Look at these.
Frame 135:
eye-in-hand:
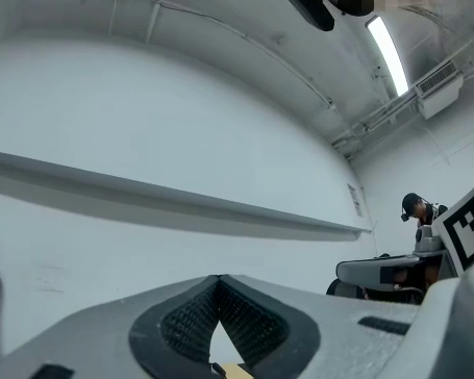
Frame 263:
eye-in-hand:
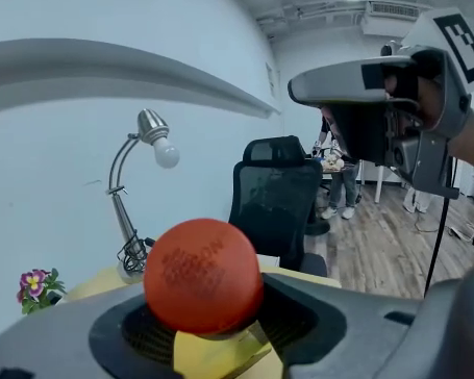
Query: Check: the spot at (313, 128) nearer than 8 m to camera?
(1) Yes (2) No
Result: (1) Yes
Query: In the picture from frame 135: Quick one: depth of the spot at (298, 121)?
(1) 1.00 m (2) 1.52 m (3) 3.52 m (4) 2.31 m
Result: (4) 2.31 m
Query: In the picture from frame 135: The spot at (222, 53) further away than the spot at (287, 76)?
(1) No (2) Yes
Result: (1) No
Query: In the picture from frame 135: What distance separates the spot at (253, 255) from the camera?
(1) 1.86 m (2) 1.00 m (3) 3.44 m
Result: (2) 1.00 m
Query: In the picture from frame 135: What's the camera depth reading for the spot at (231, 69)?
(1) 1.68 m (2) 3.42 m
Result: (1) 1.68 m
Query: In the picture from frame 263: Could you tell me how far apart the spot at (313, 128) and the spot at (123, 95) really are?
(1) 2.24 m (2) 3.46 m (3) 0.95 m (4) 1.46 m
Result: (2) 3.46 m
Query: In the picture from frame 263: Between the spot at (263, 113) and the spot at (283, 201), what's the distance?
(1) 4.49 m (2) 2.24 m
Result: (2) 2.24 m
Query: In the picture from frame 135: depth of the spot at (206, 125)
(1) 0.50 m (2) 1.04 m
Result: (2) 1.04 m
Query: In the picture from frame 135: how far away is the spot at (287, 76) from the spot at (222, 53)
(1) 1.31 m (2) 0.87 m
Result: (2) 0.87 m
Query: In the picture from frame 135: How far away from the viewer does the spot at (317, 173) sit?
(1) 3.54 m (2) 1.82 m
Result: (2) 1.82 m
